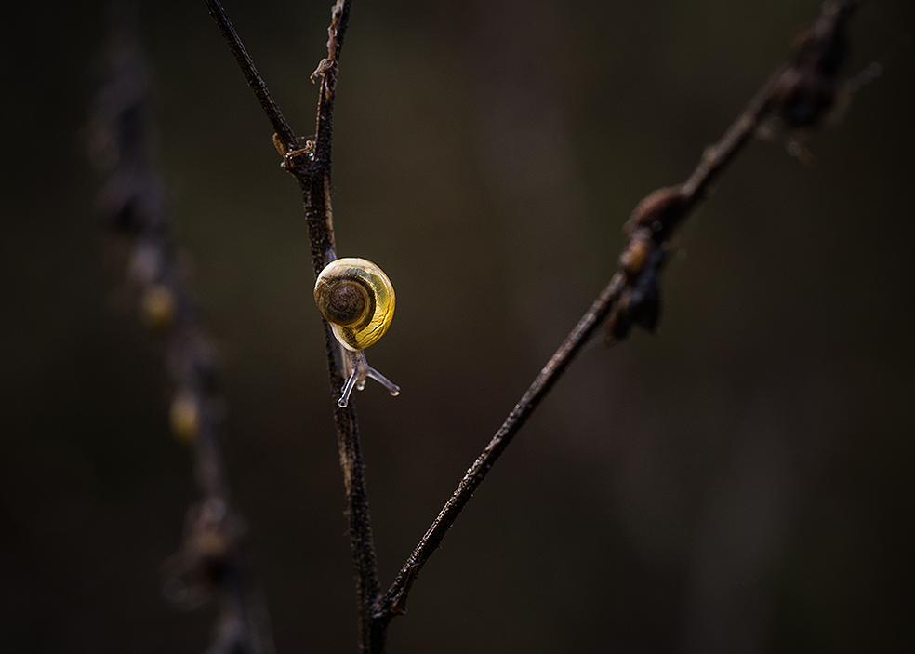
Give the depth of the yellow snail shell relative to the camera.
0.088 meters
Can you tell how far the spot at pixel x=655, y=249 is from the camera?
0.086 meters
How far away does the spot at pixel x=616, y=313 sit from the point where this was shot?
0.086 meters
